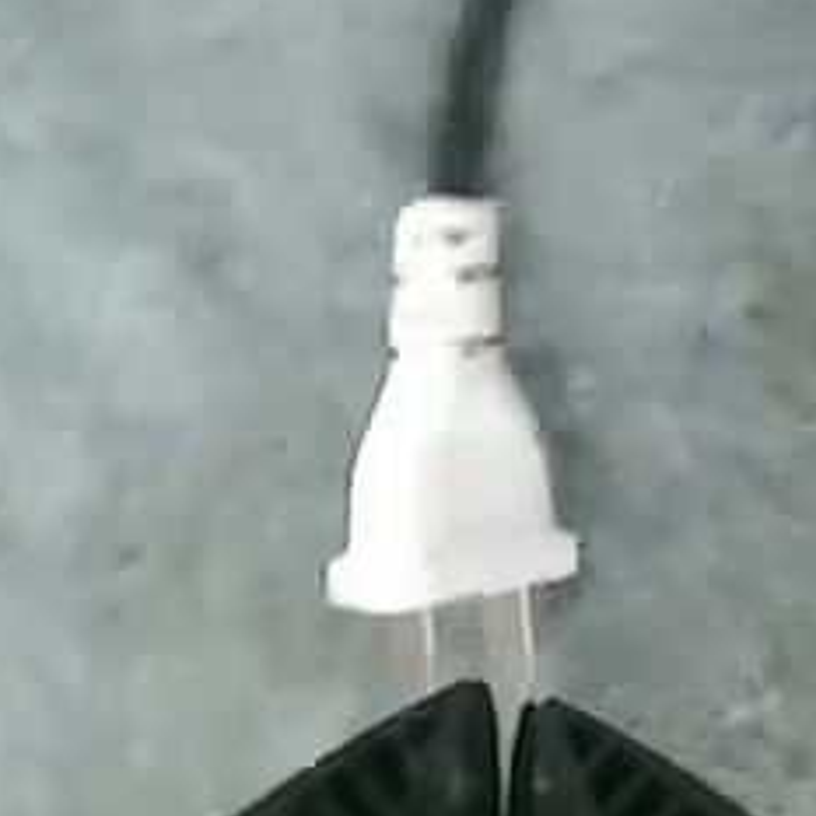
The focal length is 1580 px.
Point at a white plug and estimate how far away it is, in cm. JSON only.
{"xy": [450, 506], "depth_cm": 16.2}
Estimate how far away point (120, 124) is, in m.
0.158
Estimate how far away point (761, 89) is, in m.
0.156
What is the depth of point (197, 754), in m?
0.184
